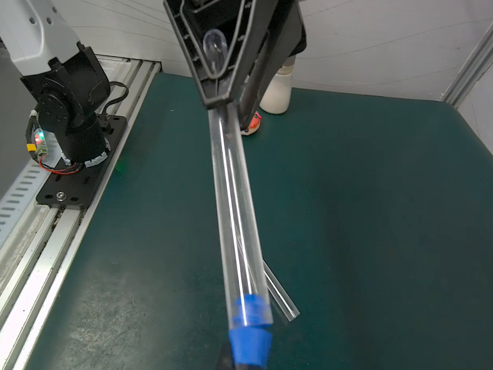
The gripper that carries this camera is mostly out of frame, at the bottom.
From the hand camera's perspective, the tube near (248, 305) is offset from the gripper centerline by 10 mm up.
